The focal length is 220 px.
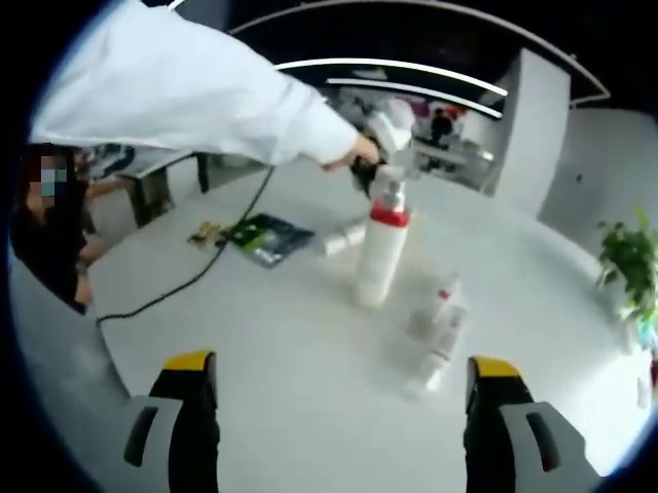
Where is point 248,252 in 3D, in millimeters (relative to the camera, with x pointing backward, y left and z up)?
(-327, 149, 7)

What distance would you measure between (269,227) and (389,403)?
0.341 metres

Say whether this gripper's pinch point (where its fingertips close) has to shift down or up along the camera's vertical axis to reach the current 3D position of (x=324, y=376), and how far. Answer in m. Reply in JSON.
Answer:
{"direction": "down", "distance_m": 0.061}

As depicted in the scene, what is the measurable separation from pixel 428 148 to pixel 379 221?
267.1 centimetres

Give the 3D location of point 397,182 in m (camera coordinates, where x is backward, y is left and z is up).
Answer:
(-0.180, -0.049, 0.066)

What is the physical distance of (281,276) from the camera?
0.969 ft

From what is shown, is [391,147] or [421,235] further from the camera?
[421,235]

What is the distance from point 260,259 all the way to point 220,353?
162mm

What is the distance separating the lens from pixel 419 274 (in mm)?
328

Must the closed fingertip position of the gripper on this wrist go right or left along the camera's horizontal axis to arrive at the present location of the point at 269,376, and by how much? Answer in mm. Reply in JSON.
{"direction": "left", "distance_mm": 81}

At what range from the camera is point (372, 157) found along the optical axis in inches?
10.36

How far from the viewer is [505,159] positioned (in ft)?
6.197

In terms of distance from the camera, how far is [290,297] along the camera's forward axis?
10.53 inches

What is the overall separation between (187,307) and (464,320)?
345 millimetres

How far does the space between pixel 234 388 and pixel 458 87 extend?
494.9cm

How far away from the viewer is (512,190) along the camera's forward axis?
6.605ft

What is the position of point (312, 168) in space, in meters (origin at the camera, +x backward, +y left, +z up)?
(-0.762, 0.109, 0.327)

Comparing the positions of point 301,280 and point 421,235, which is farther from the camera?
point 421,235

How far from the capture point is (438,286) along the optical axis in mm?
269

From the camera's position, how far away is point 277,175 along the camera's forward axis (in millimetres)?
677

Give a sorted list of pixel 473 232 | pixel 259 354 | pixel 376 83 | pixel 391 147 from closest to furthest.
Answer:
pixel 259 354 < pixel 391 147 < pixel 473 232 < pixel 376 83

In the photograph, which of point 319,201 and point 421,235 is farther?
point 319,201

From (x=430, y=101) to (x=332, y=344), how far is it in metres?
4.582

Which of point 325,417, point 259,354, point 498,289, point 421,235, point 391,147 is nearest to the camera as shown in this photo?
point 325,417

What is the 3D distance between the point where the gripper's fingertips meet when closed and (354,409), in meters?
0.091

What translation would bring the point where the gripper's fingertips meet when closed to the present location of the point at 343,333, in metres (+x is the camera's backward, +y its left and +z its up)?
(-0.105, 0.009, -0.030)

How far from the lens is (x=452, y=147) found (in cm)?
302.9
